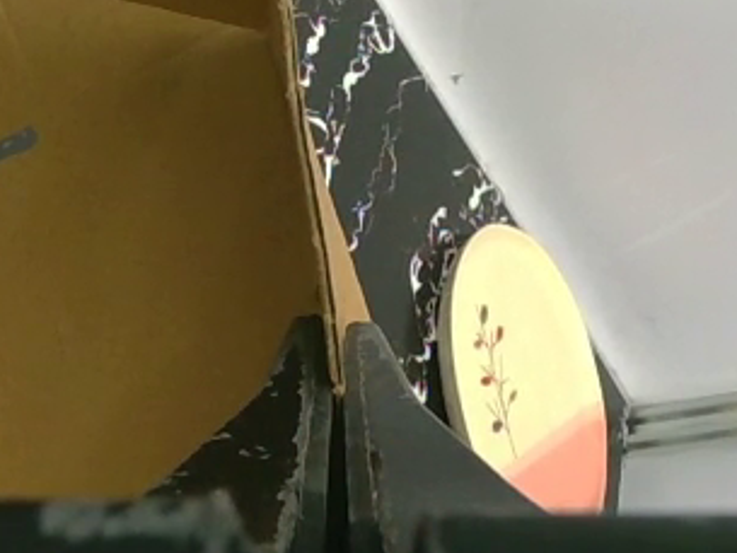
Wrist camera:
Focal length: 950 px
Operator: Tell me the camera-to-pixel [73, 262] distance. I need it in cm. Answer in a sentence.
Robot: Pixel [73, 262] appears at a camera distance of 18.8 cm.
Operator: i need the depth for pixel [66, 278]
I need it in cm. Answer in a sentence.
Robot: The estimated depth of pixel [66, 278] from the camera is 18.9 cm.
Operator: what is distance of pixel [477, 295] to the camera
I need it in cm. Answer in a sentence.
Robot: The distance between the lens and pixel [477, 295] is 57.9 cm.
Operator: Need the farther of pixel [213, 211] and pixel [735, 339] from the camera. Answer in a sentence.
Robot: Of the two, pixel [213, 211] and pixel [735, 339], the farther is pixel [735, 339].
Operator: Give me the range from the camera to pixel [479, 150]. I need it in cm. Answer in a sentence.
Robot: Pixel [479, 150] has a depth from the camera of 65.5 cm.
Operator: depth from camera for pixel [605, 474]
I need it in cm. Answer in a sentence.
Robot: Measured from the camera, pixel [605, 474] is 66.8 cm away.
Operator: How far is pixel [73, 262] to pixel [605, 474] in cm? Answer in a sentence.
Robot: The real-world distance between pixel [73, 262] and pixel [605, 474] is approximately 54.7 cm.
